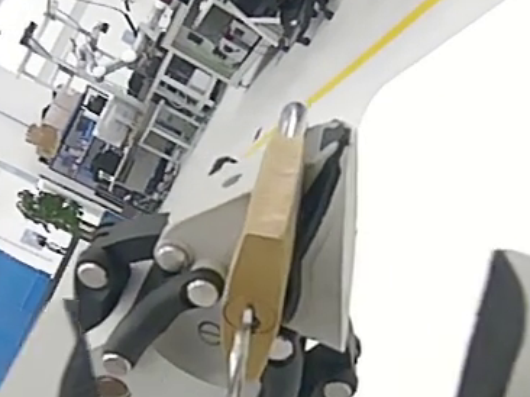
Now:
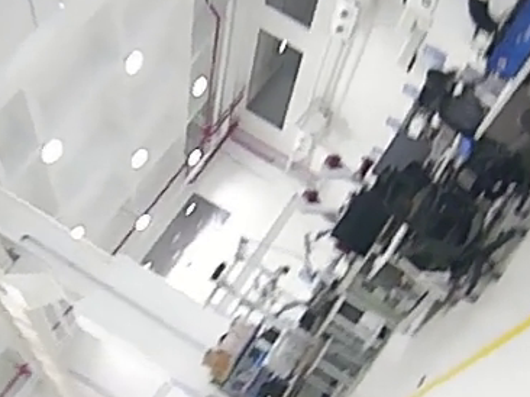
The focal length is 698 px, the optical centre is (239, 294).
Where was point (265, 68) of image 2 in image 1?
out of view
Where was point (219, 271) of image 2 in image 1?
[29, 33]
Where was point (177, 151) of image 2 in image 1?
out of view
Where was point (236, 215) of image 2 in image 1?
out of view
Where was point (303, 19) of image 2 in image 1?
out of view
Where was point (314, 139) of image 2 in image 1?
out of view
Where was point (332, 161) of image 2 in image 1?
out of view
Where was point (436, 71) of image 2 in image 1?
out of view
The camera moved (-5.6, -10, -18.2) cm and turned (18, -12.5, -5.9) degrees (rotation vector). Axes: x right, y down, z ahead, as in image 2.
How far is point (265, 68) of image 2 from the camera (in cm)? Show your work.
In image 1: out of view, so can't triangulate
Estimated depth ~ 592.4 cm
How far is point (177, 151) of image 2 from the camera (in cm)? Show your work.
In image 1: out of view, so can't triangulate
Estimated depth ~ 594.0 cm
